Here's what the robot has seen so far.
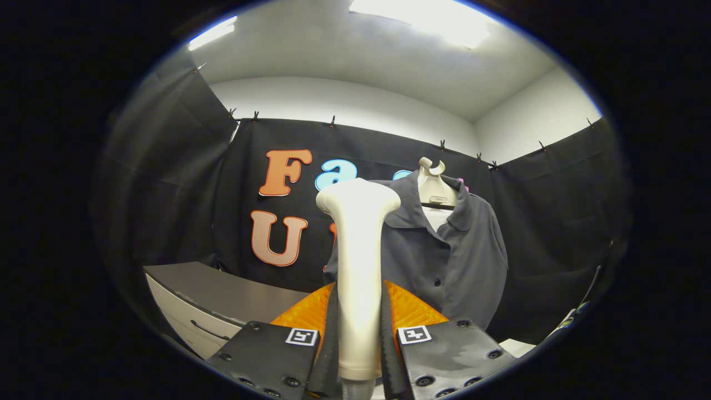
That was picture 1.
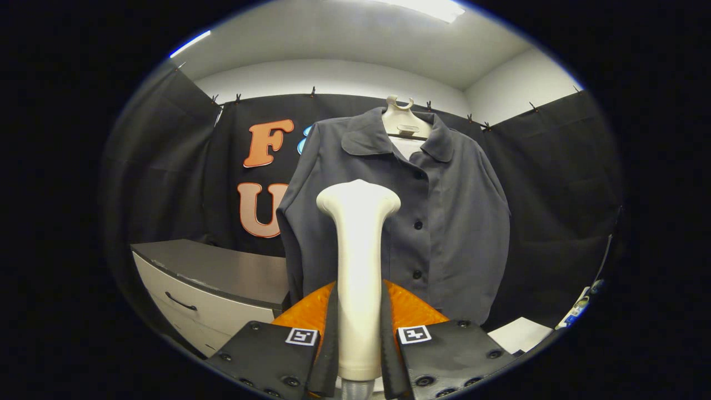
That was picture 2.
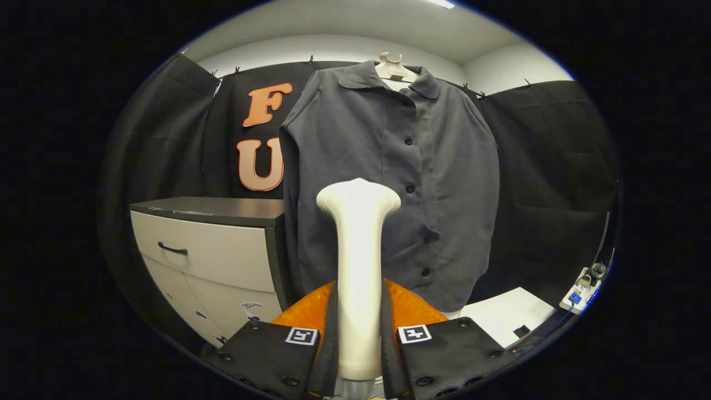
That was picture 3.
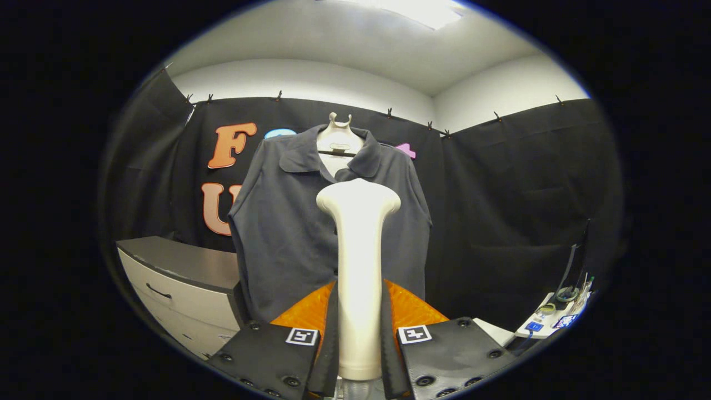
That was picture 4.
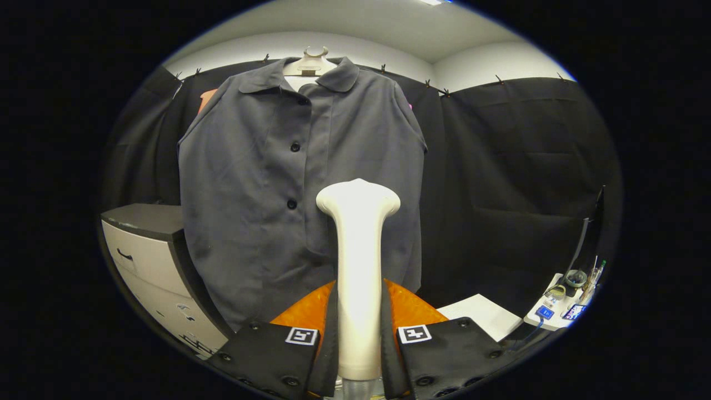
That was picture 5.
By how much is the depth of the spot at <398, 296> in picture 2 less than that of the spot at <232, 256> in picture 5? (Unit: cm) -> 11.9 centimetres
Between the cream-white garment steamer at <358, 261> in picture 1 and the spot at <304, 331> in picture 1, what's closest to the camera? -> The spot at <304, 331> in picture 1
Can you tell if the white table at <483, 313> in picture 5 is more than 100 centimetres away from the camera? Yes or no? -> No
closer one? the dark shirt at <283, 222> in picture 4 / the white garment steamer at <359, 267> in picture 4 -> The white garment steamer
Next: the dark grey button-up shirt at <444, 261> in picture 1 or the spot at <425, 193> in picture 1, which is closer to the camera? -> The dark grey button-up shirt at <444, 261> in picture 1
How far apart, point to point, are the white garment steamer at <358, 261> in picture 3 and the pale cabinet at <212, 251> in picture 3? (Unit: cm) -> 32.4 centimetres
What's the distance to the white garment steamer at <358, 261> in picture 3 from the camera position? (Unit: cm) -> 12.5 centimetres
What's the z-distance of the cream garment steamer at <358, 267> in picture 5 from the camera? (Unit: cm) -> 12.2 centimetres
